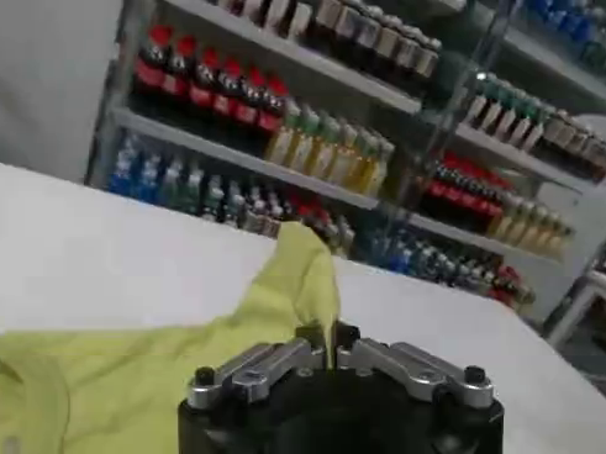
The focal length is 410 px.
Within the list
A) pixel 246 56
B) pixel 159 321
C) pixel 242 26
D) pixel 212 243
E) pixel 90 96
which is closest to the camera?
pixel 159 321

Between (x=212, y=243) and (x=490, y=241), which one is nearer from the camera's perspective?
(x=212, y=243)

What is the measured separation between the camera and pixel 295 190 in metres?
1.56

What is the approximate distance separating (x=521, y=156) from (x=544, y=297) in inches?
51.96

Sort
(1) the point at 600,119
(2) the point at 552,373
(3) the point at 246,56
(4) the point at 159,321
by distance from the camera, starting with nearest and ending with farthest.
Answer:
(4) the point at 159,321
(2) the point at 552,373
(3) the point at 246,56
(1) the point at 600,119

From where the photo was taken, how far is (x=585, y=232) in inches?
90.34

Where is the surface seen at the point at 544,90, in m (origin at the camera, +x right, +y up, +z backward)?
(1.027, 0.578, -1.724)

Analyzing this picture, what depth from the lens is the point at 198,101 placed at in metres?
1.21

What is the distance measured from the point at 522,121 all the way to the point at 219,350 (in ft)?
5.07

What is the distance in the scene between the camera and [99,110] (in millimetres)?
1066

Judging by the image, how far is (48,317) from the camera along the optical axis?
0.32 m

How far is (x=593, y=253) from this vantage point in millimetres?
2365

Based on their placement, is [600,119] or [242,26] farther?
[600,119]

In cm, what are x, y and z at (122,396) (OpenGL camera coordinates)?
(-12.5, -11.8, -28.0)

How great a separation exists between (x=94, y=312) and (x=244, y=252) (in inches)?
9.13

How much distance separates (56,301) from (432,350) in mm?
418

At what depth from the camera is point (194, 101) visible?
3.962 feet

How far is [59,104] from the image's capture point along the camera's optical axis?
1.63 meters

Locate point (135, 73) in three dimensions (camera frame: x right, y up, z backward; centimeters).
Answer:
(-49.3, 45.1, -119.6)

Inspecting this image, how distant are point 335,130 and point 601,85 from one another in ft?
3.48

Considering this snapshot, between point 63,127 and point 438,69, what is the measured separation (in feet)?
4.83

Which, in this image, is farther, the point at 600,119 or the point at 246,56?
the point at 600,119

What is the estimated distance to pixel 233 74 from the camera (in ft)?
4.02
